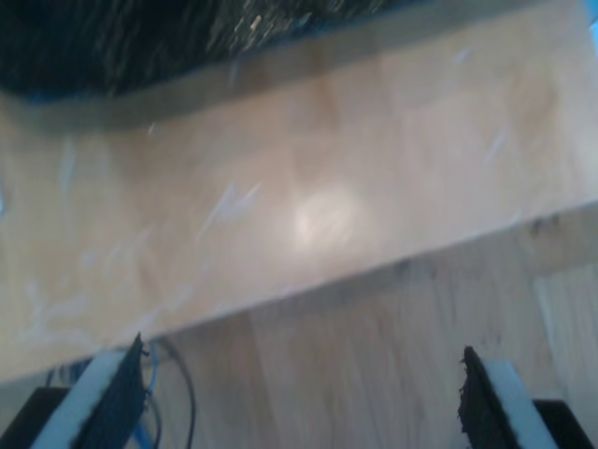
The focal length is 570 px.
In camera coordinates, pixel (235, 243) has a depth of 37.4 centimetres.
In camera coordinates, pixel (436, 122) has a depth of 39.1 centimetres.
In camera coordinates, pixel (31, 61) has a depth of 31.4 centimetres.
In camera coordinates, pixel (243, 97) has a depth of 38.2 centimetres.
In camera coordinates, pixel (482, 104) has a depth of 39.4 centimetres.
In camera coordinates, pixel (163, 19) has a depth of 30.1 centimetres.
